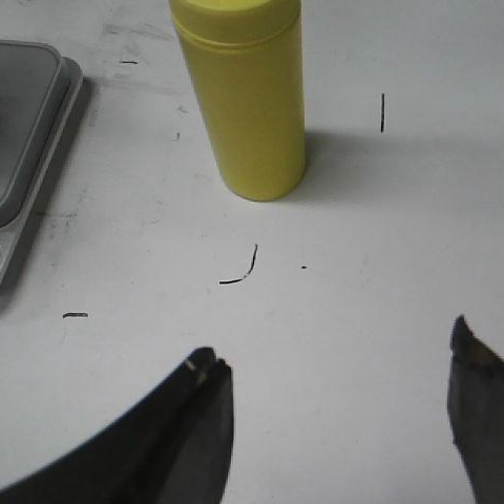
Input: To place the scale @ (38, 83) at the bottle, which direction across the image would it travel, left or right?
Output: Right
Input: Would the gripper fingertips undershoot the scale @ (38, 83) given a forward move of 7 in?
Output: Yes
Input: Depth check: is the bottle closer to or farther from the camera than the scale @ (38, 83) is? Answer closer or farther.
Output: Closer
